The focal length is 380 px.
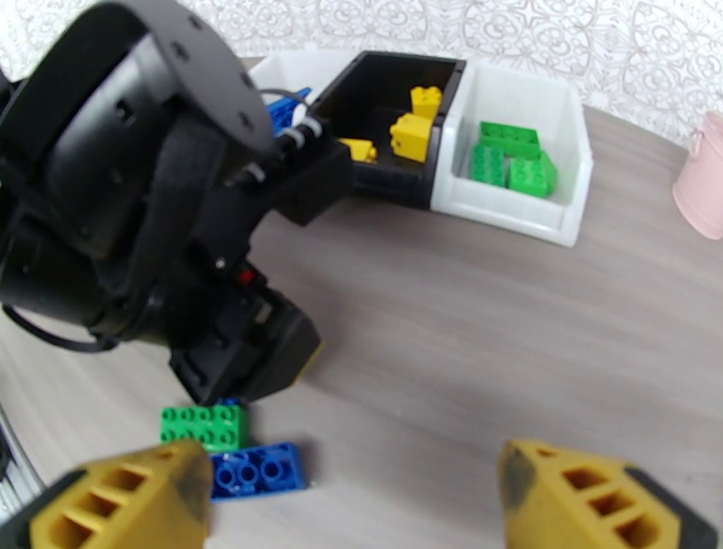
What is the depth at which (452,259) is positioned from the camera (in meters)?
0.294

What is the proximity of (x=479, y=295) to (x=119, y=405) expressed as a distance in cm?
30.7

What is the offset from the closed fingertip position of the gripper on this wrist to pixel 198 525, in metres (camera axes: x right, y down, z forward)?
(-0.044, 0.016, -0.015)

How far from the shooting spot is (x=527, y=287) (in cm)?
27.0

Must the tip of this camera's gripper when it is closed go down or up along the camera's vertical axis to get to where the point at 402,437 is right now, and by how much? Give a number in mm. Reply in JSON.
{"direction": "down", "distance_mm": 53}

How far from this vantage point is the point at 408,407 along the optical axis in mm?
235

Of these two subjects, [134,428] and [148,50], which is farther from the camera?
[134,428]

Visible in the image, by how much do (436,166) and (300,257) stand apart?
5.24 inches

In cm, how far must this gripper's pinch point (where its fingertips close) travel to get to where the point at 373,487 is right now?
14.3

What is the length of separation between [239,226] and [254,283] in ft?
0.093

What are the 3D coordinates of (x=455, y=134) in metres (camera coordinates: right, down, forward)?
(0.074, -0.109, 0.266)

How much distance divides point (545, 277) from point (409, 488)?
18.8 centimetres

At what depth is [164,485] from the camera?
0.211 feet

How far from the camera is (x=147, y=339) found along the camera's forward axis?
0.150m

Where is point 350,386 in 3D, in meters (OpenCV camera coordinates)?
(-0.005, 0.074, 0.248)

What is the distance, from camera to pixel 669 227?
0.282 meters

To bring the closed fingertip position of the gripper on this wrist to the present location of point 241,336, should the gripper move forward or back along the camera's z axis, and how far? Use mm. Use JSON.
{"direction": "forward", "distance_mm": 69}

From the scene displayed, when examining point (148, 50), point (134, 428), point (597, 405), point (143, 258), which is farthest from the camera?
point (134, 428)

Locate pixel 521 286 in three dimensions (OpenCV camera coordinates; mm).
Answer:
(125, 7, 272)

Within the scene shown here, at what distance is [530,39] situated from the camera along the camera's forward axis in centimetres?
39.7

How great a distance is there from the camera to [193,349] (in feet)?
0.550

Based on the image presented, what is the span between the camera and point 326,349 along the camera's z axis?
26.5 cm

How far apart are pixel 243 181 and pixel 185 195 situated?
0.313 feet

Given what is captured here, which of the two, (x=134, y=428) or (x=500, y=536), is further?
(x=134, y=428)

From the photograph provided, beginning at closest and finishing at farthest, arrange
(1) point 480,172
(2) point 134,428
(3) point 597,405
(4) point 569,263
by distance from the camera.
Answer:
(3) point 597,405, (2) point 134,428, (4) point 569,263, (1) point 480,172

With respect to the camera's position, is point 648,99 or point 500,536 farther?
point 648,99

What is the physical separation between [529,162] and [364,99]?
0.650ft
